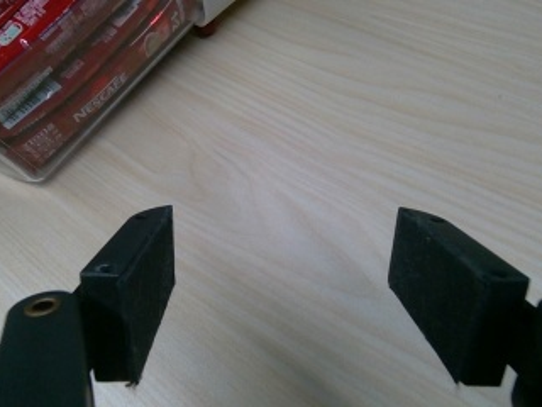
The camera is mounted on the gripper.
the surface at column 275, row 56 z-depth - 25 centimeters.
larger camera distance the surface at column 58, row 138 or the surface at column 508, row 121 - The surface at column 508, row 121.
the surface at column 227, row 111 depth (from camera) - 22 centimeters.
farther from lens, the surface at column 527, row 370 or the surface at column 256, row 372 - The surface at column 256, row 372.
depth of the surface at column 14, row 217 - 18 centimeters.
